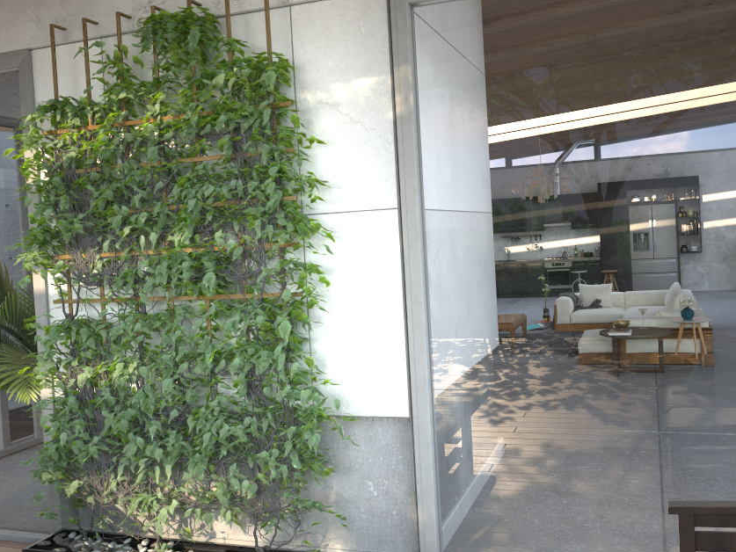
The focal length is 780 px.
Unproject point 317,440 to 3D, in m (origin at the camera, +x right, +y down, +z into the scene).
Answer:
(-0.22, 0.73, 3.49)

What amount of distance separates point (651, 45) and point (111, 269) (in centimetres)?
265

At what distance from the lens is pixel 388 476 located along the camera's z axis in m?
3.64

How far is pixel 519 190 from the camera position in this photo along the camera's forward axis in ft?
10.8

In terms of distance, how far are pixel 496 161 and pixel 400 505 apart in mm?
1632

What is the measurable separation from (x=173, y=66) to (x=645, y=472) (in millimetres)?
2781

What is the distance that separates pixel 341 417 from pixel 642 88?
6.44 ft

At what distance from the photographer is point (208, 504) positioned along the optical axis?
373cm

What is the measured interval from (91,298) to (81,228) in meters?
0.36

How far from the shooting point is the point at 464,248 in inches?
134

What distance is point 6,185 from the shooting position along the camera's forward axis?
423cm

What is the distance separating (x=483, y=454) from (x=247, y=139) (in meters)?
1.81

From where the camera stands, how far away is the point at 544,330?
330 centimetres

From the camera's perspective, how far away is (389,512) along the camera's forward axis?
144 inches

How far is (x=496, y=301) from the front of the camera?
3.37m

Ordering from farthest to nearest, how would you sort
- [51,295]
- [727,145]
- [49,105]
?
[51,295]
[49,105]
[727,145]

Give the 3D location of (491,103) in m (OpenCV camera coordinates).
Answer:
(0.53, -0.74, 3.31)

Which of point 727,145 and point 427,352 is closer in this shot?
point 727,145

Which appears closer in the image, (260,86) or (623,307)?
(623,307)

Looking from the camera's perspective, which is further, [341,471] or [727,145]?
[341,471]

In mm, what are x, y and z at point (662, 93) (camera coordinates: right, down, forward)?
(1169, -724, 3086)

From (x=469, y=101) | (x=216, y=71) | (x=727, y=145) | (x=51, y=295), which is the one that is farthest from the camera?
(x=51, y=295)

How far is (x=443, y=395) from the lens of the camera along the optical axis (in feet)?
11.4
